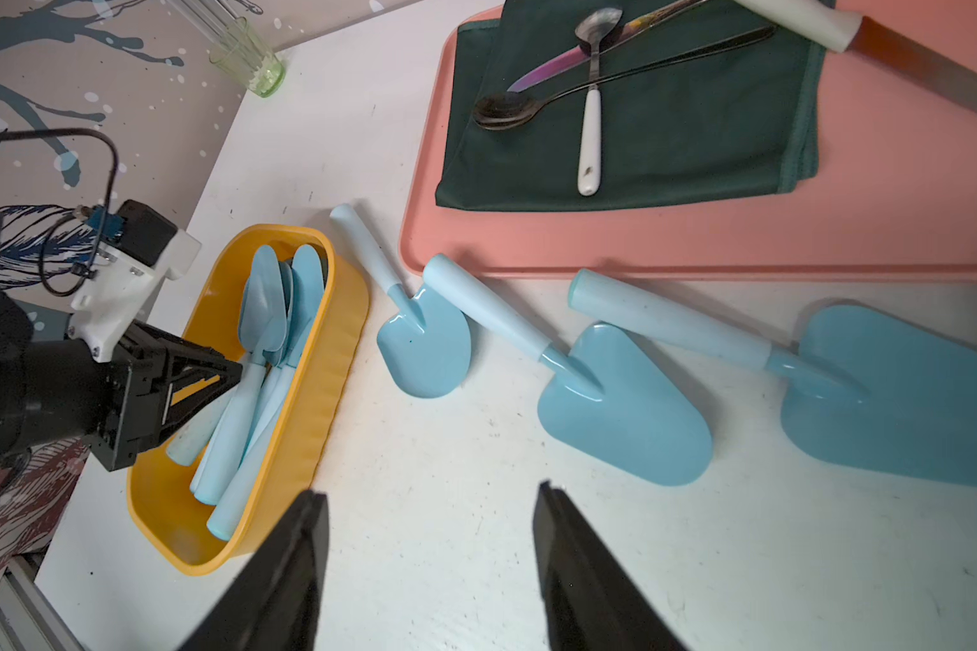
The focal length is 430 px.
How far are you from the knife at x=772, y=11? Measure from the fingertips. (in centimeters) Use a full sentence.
Right now, the knife at x=772, y=11 is 35.5 centimeters from the gripper tips.
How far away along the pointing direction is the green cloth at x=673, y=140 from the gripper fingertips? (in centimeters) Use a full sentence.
Moving straight along its axis, the tool tip reaches the level of the green cloth at x=673, y=140 after 23.5 centimeters.
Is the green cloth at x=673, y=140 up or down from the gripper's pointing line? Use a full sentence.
For pointing at the green cloth at x=673, y=140, the required vertical shift in gripper coordinates is up.
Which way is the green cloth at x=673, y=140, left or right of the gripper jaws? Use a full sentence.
With respect to the fingers, the green cloth at x=673, y=140 is located on the right.
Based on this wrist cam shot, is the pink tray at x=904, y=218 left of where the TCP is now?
no
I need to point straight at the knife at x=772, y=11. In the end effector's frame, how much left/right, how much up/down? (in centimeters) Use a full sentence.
The in-plane displacement from the gripper axis to the knife at x=772, y=11 amounts to 22.3 centimeters to the right and 10.1 centimeters up.
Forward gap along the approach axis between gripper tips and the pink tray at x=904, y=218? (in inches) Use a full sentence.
For the fingertips to be even with the pink tray at x=904, y=218, the arm must advance 5.8 inches.
